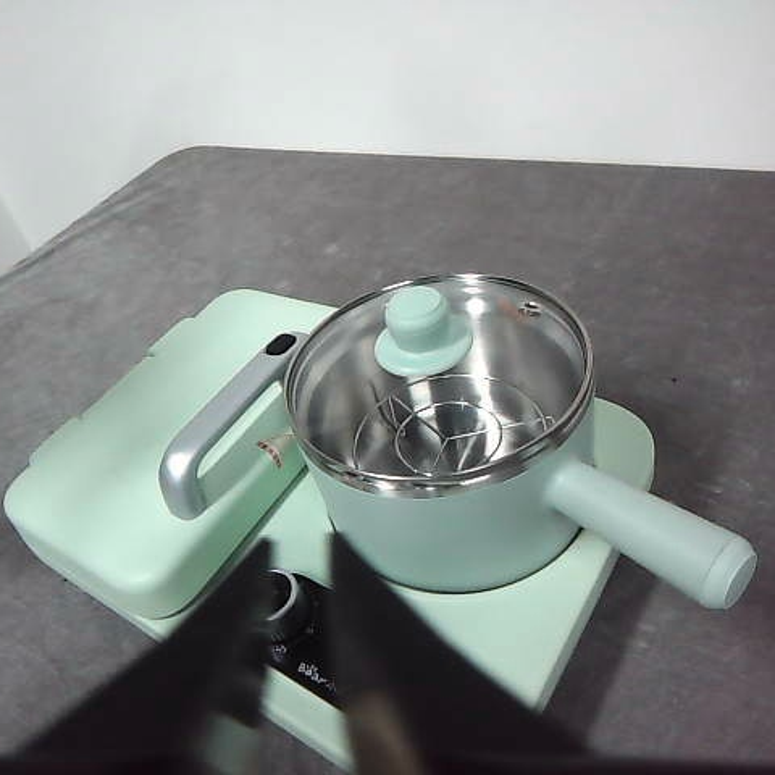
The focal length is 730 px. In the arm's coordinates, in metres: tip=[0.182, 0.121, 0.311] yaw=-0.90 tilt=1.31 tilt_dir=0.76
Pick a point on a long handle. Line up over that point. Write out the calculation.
Long handle: at (648, 525)
Spot straight below the gripper: below the picture
Offset right in the picture ≈ 0.099 m
Offset up in the picture ≈ 0.130 m
Picture right, in the arm's axes = (cos(yaw), sin(yaw)) = (cos(-0.90), sin(-0.90)) = (0.622, -0.783)
Picture up, in the arm's axes = (-sin(yaw), cos(yaw)) = (0.783, 0.622)
Move = offset right × picture right + offset up × picture up = 0.099 × (0.622, -0.783) + 0.130 × (0.783, 0.622) = (0.163, 0.003) m
New position = tip + move = (0.182, 0.121) + (0.163, 0.003) = (0.345, 0.124) m
Length of the move = √(0.163² + 0.003²) = 0.163 m
Lined up before the move (within 0.02 m)? 0.163 ≥ 0.02, so no
